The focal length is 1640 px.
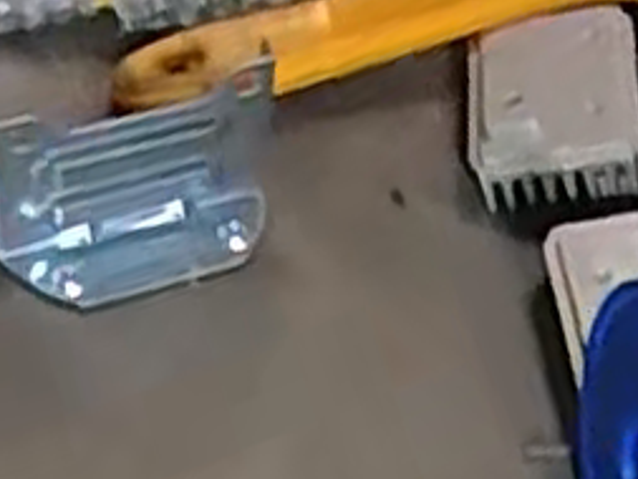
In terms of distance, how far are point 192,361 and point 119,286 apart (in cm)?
2.4

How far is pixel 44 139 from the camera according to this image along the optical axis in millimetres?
301

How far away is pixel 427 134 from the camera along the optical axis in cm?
35.4

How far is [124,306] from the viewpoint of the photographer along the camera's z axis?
319 millimetres

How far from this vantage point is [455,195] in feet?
1.134

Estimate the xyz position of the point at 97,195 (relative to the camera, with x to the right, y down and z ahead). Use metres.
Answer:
(-0.043, -0.009, 0.316)

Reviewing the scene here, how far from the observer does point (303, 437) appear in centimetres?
30.0

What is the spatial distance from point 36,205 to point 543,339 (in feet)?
0.336

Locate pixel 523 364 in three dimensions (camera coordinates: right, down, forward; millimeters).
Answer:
(39, 24, 320)

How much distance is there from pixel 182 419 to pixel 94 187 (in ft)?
0.160

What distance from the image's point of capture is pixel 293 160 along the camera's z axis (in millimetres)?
343

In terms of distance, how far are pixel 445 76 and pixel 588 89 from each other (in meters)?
0.034

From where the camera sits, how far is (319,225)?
0.331 metres

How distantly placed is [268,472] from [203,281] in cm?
4.6

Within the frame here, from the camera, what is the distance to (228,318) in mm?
316

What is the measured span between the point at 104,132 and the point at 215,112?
0.075 feet

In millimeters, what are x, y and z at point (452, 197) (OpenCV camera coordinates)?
(27, -9, 345)

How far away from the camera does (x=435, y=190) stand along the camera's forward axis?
346mm
